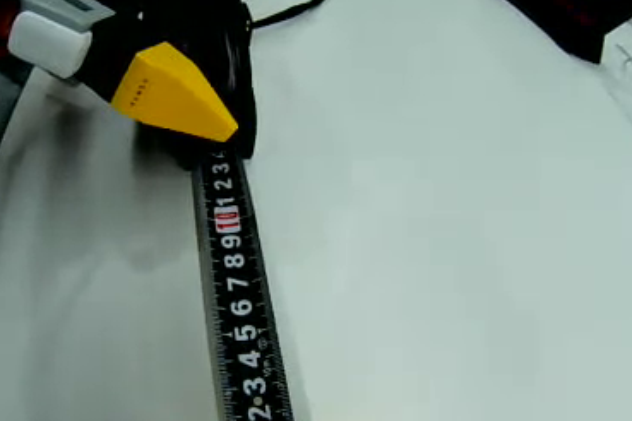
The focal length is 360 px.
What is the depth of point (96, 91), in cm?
12.2
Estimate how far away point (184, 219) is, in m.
0.173
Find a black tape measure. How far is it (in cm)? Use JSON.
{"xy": [249, 361], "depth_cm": 11.9}
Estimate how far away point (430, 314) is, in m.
0.145
